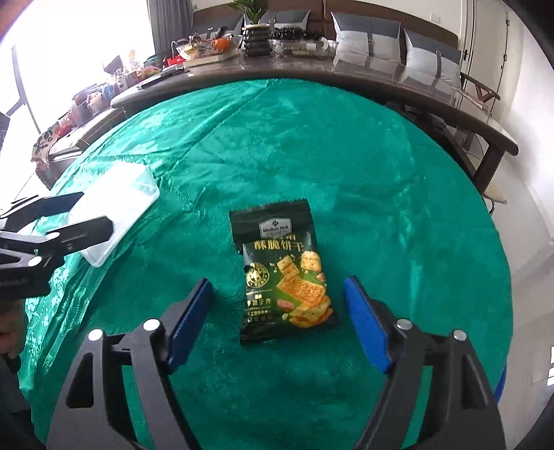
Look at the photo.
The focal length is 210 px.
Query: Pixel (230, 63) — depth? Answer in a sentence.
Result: From where the picture was taken, pixel (230, 63) is about 495 mm away.
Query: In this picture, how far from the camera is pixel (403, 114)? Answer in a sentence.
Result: Judging by eye, pixel (403, 114) is 663 mm from the camera.
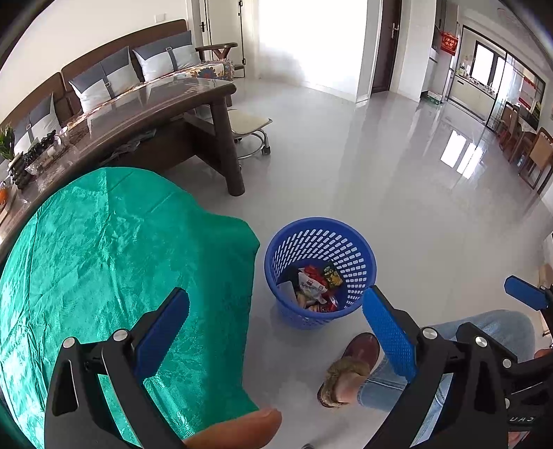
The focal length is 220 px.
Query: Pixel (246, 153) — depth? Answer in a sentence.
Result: From where the picture was taken, pixel (246, 153) is about 1132 mm away.
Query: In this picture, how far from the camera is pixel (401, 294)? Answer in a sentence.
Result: Judging by eye, pixel (401, 294) is 654 mm from the camera.
